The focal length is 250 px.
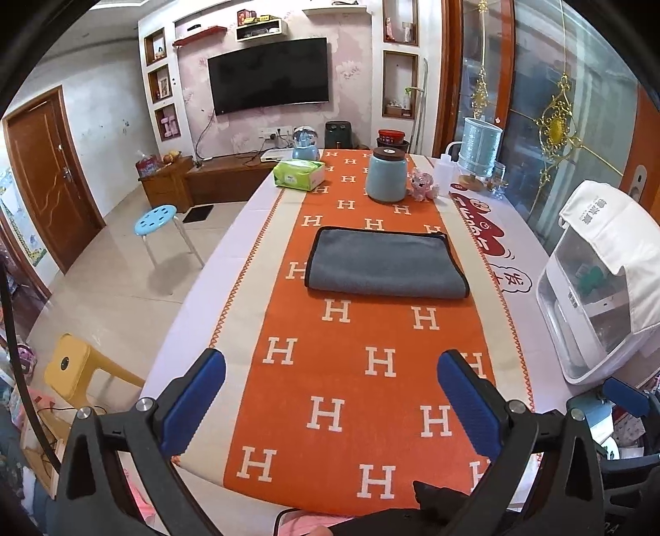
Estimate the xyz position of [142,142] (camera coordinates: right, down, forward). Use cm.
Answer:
(-270.1, -199.8, 255.2)

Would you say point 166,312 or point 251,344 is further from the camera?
point 166,312

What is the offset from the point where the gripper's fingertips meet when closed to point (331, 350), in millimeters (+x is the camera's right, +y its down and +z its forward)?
(5, 74, 245)

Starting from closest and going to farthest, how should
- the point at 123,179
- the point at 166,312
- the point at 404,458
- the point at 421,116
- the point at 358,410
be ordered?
the point at 404,458 < the point at 358,410 < the point at 166,312 < the point at 421,116 < the point at 123,179

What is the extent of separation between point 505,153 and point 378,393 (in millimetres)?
1046

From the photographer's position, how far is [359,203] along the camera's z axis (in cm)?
68.1

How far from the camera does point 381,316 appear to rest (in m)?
0.416

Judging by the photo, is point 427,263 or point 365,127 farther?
point 365,127

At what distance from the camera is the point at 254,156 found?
2193 mm

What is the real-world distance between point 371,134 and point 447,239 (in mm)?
1929

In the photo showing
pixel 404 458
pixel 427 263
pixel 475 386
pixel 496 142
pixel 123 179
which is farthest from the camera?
pixel 123 179

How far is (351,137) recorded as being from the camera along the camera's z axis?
195.2 centimetres

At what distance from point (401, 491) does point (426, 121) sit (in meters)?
2.350

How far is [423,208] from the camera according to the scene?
0.665m

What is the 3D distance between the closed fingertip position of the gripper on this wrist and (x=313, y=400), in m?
0.232

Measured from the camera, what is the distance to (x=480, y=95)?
886mm

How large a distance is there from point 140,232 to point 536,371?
1.788m

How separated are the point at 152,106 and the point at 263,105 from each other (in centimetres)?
133.4

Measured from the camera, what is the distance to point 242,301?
0.448 meters

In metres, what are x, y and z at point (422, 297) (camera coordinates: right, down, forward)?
(0.171, 0.034, 0.440)

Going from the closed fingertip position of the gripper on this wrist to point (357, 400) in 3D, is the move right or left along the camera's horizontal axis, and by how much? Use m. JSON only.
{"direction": "right", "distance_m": 0.040}

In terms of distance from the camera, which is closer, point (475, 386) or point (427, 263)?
point (475, 386)

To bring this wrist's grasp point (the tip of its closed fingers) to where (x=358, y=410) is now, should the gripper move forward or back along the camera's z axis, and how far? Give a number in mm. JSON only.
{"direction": "forward", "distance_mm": 178}

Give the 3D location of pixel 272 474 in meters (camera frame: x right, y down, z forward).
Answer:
(-0.070, 0.246, 0.244)

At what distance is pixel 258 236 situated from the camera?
0.586 metres

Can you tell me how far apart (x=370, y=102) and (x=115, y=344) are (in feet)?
9.066

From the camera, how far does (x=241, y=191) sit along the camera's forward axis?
221.9 cm
